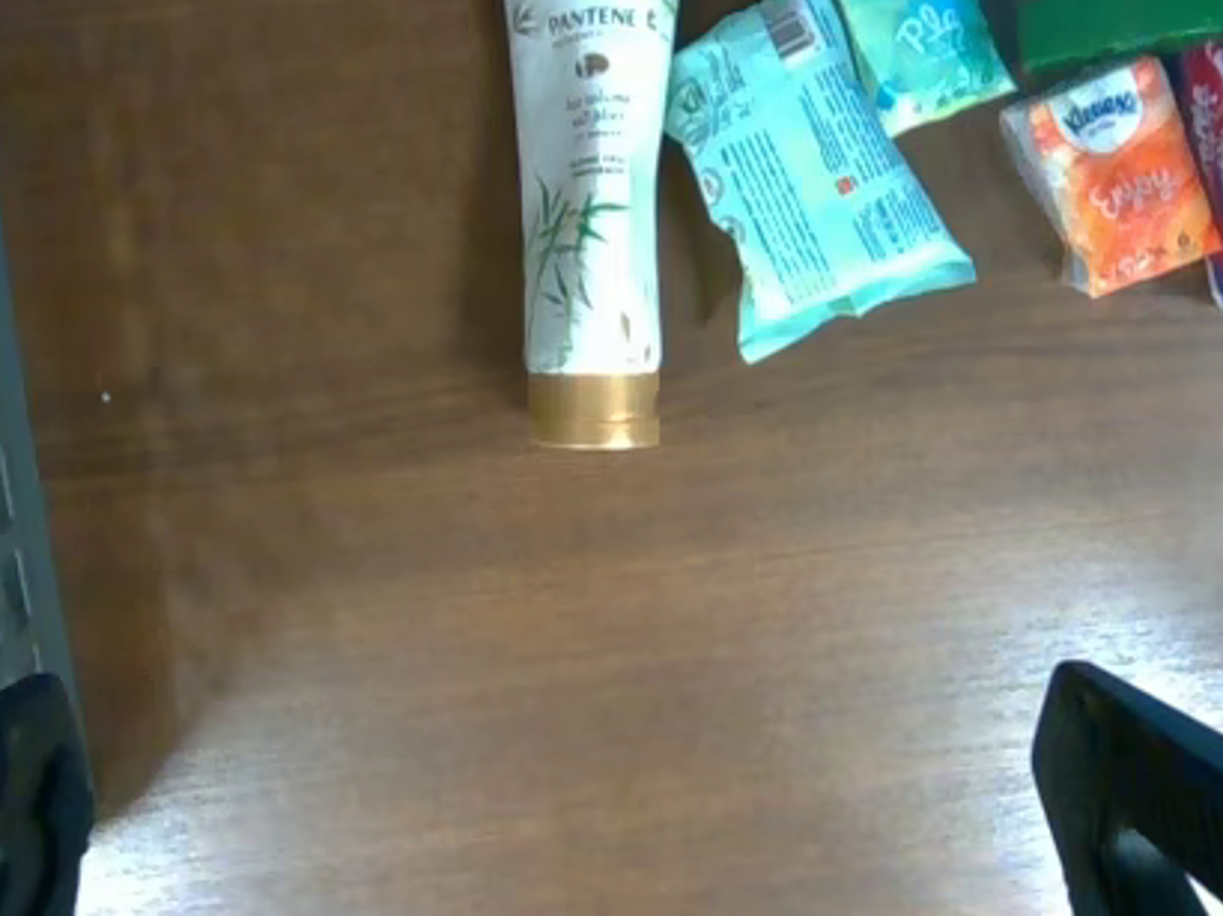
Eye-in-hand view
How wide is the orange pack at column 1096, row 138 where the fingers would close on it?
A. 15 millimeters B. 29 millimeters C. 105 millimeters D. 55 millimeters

D.

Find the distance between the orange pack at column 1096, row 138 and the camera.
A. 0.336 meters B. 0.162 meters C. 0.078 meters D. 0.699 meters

A.

